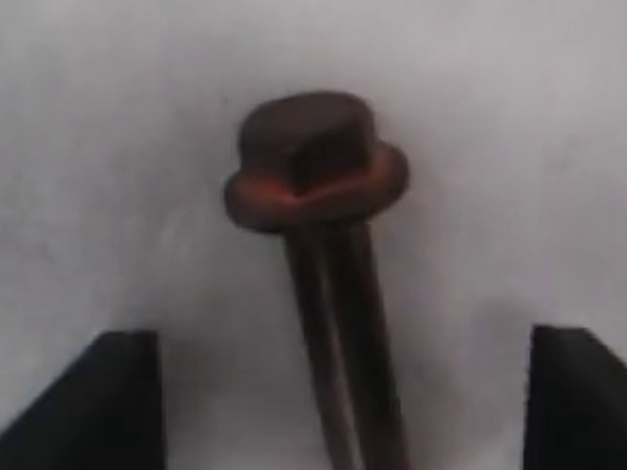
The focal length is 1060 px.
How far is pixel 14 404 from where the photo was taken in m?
0.130

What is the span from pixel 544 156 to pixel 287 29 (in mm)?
38

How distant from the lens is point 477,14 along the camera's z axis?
0.128 meters

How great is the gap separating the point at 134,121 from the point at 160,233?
0.014 metres

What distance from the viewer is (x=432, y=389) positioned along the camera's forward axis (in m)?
0.142

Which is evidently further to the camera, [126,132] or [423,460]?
[423,460]

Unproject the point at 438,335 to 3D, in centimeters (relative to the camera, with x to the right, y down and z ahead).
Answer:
(1.6, 1.3, 14.0)

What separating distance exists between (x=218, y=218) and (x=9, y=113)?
2.7cm

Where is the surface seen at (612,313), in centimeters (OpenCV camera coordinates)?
(4.1, 1.1, 14.6)

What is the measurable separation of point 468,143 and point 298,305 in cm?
3.0

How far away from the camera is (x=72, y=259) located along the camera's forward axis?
0.126 m

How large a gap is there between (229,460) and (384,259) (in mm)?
32

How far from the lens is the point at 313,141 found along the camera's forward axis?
4.43 inches

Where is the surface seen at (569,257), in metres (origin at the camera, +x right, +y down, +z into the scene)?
(0.034, 0.003, 0.141)

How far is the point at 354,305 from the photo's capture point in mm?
121

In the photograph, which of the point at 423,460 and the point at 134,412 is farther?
the point at 423,460

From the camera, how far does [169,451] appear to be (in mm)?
136

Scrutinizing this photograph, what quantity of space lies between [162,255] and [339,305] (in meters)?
0.023

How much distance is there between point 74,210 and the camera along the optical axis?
124 millimetres

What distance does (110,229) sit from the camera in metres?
0.126
